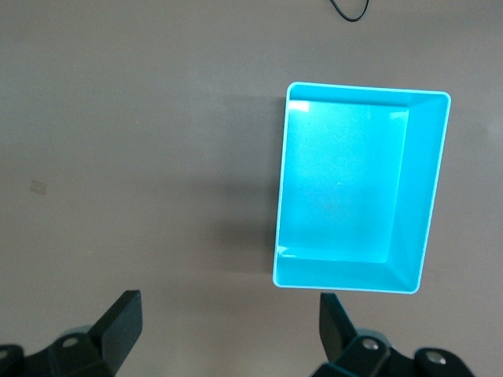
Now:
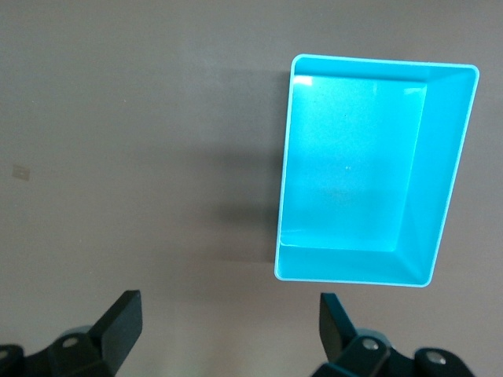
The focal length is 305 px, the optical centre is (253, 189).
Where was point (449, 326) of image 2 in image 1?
[440, 336]
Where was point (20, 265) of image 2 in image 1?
[31, 276]
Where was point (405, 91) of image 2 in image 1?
[390, 115]
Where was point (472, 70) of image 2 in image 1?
[445, 96]
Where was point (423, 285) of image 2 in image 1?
[412, 292]
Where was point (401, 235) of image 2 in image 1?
[391, 246]
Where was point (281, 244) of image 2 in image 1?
[279, 255]
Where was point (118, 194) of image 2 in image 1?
[127, 208]
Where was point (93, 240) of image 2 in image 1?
[101, 252]
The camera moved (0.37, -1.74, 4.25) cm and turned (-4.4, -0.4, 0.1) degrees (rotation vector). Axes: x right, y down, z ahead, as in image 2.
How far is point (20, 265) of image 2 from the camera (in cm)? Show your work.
In image 1: (31, 276)
Lens distortion: small
With the camera's turn undone = (31, 276) rotated by (4.4, 0.4, -0.1) degrees = (38, 251)
Disparity in x = 38 - 20 = 18 px
Pixels from centre = 38 - 253 = -215 px
Depth = (focal length * move right - pixels from centre * move ahead) / disparity = (305 * 0.37 - (-215) * 4.25) / 18 = (112.85 - (-913.75)) / 18 = 1026.6 / 18 = 57.0 cm
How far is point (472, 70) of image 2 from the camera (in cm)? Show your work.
In image 1: (445, 96)
Lens distortion: small
With the camera's turn undone = (445, 96) rotated by (4.4, 0.4, -0.1) degrees = (453, 69)
Disparity in x = 453 - 472 = -19 px
Pixels from centre = 453 - 253 = 200 px
Depth = (focal length * move right - pixels from centre * move ahead) / disparity = (305 * 0.37 - 200 * 4.25) / (-19) = (112.85 - 850) / (-19) = -737.15 / (-19) = 38.8 cm
